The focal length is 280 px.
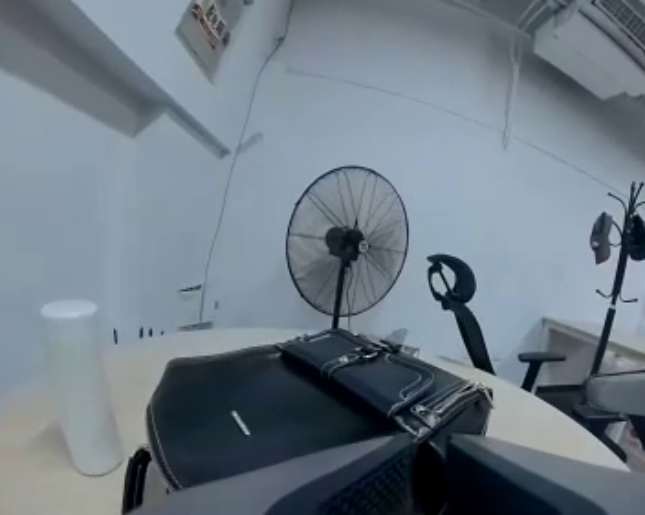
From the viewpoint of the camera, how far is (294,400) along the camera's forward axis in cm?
24.9

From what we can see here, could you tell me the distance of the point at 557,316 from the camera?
169.6cm

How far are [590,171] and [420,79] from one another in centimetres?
171.4

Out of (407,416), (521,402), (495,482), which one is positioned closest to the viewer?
(495,482)

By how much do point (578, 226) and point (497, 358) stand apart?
4.553ft

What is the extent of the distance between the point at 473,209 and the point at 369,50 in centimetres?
138.6

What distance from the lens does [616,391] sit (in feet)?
0.349

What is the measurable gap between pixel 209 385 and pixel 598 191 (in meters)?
2.984

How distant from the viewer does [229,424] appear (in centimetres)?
21.0

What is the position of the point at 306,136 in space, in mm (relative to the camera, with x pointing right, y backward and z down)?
(-126, -1808, -769)

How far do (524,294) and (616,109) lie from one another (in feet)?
7.484

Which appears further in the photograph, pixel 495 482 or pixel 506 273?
pixel 506 273

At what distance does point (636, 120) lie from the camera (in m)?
1.566

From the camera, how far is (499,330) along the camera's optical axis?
174.2 centimetres

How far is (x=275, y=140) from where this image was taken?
1807 mm

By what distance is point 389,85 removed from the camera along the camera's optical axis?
5.902 ft

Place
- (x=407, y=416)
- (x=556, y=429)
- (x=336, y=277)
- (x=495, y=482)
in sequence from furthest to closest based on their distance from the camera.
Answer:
(x=336, y=277) > (x=556, y=429) > (x=407, y=416) > (x=495, y=482)

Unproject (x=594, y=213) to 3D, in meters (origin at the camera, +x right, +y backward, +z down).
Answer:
(2.326, -1.672, -0.518)

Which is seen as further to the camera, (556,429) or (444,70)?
(444,70)

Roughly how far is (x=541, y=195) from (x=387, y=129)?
4.297ft

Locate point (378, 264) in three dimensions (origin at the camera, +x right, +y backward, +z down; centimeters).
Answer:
(29.9, -150.2, 3.6)

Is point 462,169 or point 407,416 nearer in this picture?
point 407,416

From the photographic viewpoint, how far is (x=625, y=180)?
162.4cm
